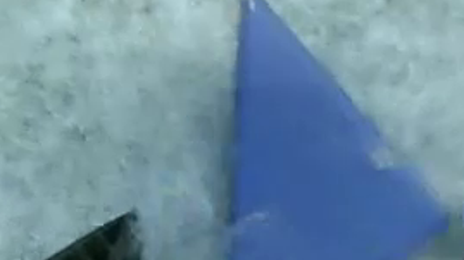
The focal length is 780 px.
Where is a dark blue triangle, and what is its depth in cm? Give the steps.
Position in the image: (307, 179)
Edge pixels: (229, 183), (441, 201)
Apparent size = sqrt((441 - 229)^2 + (201 - 183)^2) = 213 px
Physical size ≈ 3.1 cm
Depth = focal length * physical size / apparent size = 780 * 3.1 / 213 = 11.4 cm
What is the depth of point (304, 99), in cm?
11.1
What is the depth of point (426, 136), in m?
0.121
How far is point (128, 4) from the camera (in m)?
0.116
